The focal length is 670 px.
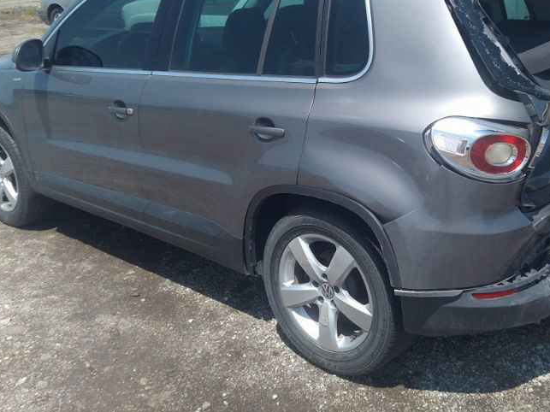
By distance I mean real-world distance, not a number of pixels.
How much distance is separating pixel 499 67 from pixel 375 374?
5.05ft

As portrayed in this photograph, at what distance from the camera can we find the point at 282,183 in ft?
9.65

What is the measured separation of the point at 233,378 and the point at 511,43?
199 cm

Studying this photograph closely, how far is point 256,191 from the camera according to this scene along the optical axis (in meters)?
3.08

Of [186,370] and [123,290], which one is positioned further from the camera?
[123,290]

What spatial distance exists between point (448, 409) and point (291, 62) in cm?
168

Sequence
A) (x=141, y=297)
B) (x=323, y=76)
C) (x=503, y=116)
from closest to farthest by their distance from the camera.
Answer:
(x=503, y=116), (x=323, y=76), (x=141, y=297)

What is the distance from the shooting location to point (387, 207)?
2586 millimetres

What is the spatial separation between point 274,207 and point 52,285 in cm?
177

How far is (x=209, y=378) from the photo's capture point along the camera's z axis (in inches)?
127

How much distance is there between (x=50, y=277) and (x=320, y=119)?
2.36 meters

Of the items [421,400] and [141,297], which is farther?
[141,297]

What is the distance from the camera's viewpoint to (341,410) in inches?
116

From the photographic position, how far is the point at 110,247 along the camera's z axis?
15.5ft

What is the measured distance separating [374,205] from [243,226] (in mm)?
844

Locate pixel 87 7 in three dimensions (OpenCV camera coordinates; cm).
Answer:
(-113, -120, 408)

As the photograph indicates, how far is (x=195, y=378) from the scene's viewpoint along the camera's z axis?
3.24 m

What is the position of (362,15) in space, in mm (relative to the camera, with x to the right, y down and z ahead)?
(367, -802, 2759)

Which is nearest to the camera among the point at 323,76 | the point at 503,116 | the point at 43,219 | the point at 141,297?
the point at 503,116

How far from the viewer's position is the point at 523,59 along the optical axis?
272 centimetres

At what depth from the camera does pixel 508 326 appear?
8.80ft

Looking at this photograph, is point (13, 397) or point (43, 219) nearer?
point (13, 397)

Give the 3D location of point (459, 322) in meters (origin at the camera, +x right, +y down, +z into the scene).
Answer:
(0.74, 0.47, 2.67)
